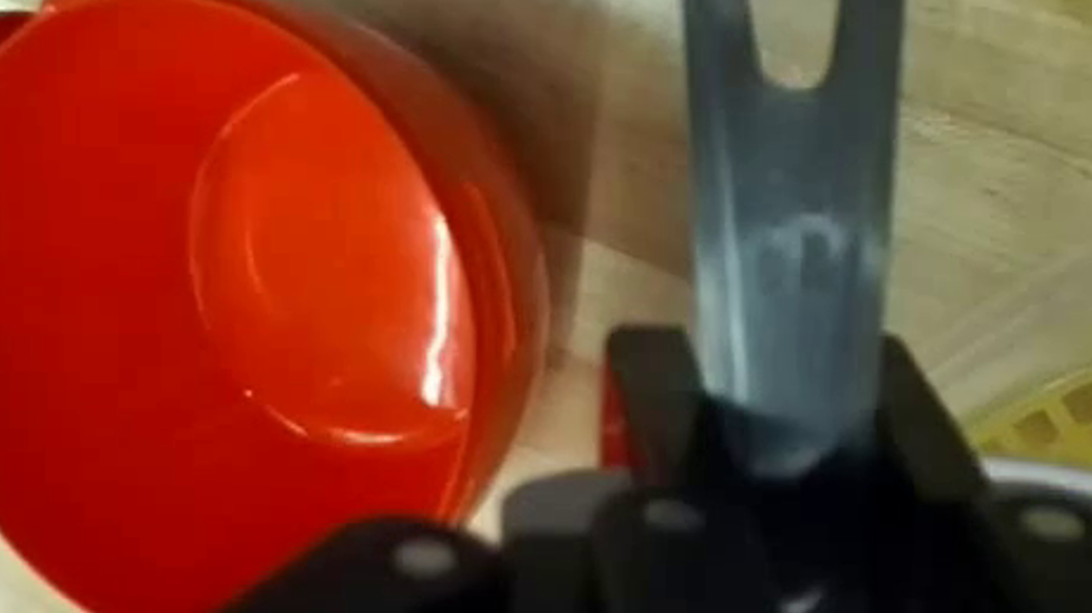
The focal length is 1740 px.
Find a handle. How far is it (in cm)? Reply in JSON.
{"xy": [792, 143], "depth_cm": 14.3}
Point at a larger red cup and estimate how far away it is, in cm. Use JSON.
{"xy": [223, 214], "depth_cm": 42.4}
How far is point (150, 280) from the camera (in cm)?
42.0
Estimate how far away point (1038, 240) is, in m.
0.346
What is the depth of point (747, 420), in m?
0.146
